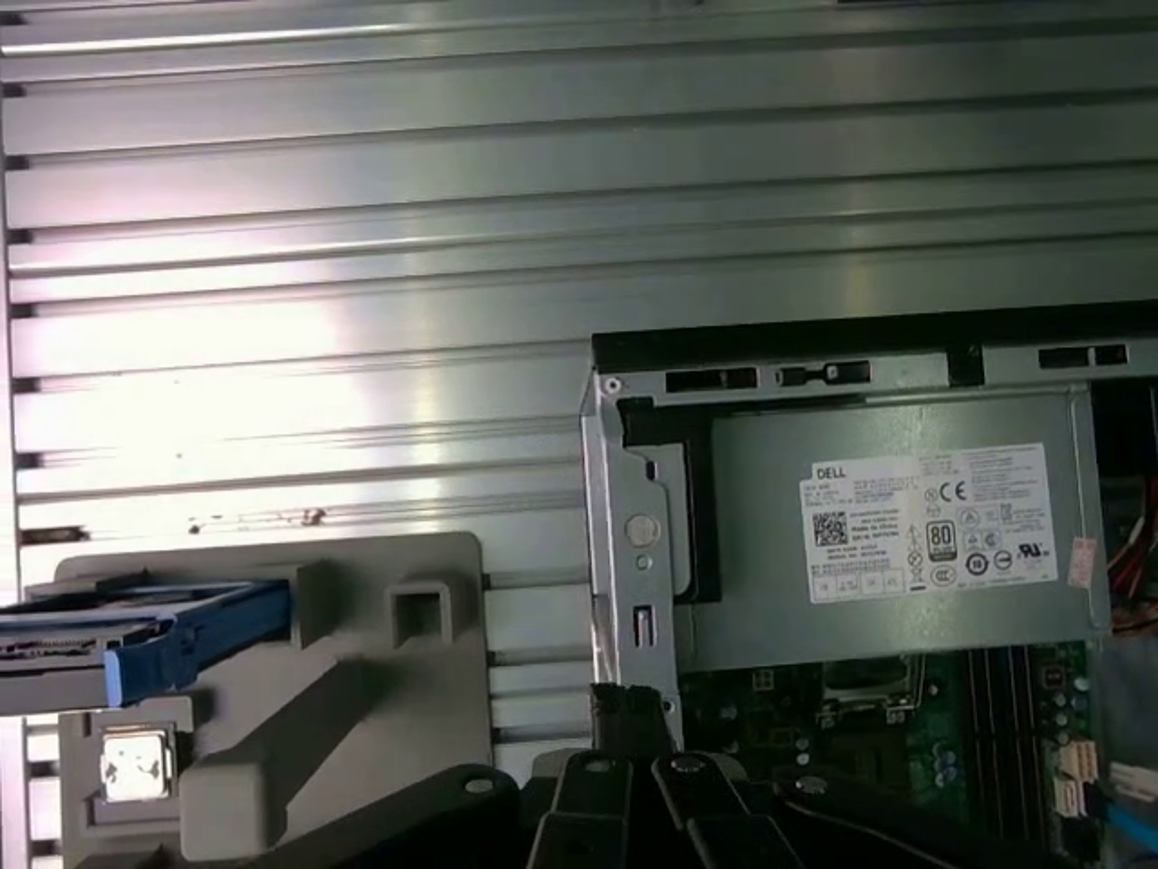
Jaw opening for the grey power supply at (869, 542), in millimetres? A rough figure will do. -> 75
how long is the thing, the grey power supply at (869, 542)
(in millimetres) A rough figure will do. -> 118
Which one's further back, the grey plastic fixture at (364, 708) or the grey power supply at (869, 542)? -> grey plastic fixture
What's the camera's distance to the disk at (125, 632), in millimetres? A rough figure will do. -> 223
